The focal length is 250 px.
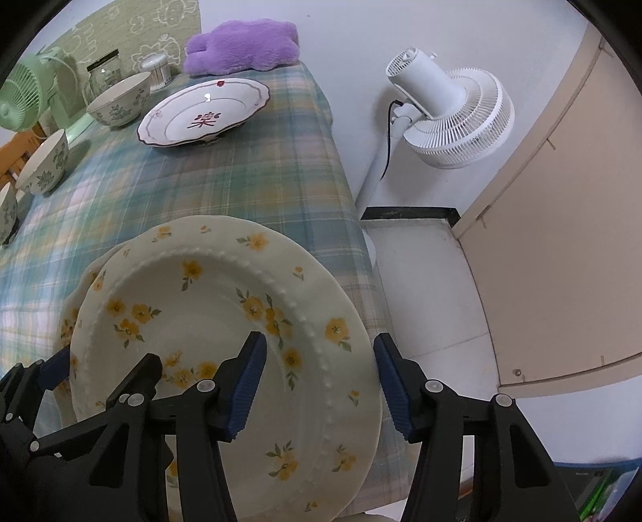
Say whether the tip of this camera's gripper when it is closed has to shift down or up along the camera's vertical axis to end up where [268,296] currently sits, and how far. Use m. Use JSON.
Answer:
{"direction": "up", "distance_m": 0.026}

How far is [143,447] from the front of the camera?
0.148 ft

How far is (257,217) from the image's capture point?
0.668 feet

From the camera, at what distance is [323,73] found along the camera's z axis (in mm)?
450

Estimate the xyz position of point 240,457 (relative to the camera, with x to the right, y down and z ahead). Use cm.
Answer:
(-4.4, 10.2, 10.5)

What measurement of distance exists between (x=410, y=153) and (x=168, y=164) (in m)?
0.758

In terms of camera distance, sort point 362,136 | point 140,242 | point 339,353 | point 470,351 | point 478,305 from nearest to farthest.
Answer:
point 339,353 < point 140,242 < point 362,136 < point 470,351 < point 478,305

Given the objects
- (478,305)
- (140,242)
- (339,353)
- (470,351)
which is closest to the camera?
(339,353)

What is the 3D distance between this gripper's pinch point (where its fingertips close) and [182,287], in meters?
0.090

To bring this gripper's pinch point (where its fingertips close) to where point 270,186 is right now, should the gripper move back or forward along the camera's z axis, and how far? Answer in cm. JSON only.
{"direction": "forward", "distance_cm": 8.9}

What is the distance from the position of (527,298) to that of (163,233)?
110.0 centimetres

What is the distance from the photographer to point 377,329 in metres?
0.177

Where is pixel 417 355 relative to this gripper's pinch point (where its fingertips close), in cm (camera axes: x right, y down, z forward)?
(39.4, 28.6, 76.9)

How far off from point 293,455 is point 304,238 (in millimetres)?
156

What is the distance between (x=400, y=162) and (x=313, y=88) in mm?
550

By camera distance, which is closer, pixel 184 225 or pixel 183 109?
pixel 184 225

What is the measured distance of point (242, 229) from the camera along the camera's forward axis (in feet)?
0.441

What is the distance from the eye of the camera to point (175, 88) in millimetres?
315

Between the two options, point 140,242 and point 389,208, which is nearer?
point 140,242

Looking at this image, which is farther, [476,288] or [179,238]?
[476,288]

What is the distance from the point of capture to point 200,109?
0.872 feet

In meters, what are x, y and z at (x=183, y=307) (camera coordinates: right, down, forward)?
(-0.084, 0.020, 0.138)

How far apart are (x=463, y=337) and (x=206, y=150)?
112.0 centimetres

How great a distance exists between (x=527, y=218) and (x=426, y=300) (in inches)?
21.98

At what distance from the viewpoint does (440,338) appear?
93.0 centimetres

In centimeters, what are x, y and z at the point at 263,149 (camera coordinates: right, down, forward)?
(-6.0, -13.7, 24.1)

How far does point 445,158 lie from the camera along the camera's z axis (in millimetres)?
407
